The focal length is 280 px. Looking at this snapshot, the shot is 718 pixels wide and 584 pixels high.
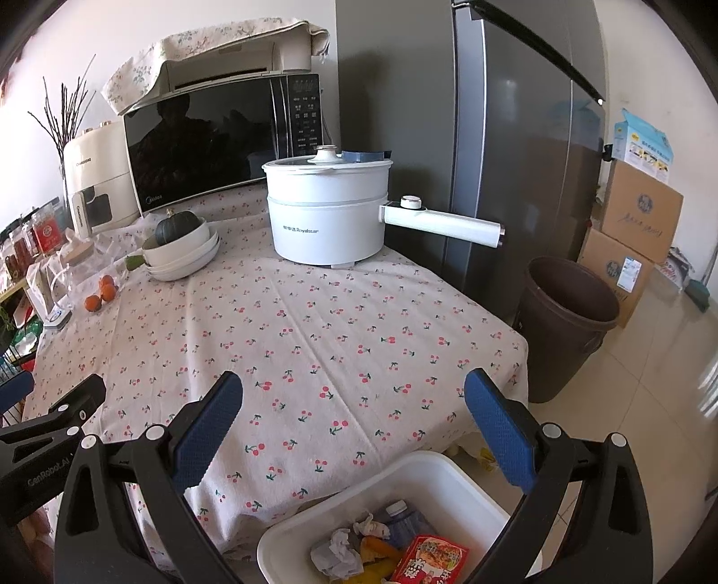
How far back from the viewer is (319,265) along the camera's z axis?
489 mm

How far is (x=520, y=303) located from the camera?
55.2cm

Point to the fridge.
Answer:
[515,157]

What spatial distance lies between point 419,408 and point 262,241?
19.38 inches

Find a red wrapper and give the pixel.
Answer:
[430, 561]

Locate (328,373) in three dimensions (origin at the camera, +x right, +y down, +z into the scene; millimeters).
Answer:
(-27, 82, 289)

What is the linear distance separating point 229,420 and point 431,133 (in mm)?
598

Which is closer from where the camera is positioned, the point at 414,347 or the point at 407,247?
the point at 414,347

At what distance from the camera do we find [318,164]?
17.31 inches

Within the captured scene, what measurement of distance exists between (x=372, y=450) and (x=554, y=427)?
18.1cm

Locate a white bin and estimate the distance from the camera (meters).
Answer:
(448,476), 0.241 meters

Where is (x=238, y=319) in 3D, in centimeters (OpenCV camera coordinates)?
(-16.1, 3.2, 36.6)

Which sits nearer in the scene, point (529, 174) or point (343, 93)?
point (529, 174)

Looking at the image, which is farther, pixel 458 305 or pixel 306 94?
pixel 306 94

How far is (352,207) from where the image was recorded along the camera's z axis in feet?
1.389

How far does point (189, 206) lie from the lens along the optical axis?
0.545m

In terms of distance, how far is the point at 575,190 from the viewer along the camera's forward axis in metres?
0.646

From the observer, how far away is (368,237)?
0.473 m

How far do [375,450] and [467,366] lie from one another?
146mm

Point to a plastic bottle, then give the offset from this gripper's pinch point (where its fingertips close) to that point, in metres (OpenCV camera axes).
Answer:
(404, 521), offset (0.077, 0.307, 0.186)

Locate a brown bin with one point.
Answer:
(565, 324)

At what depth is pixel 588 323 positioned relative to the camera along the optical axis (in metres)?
0.361
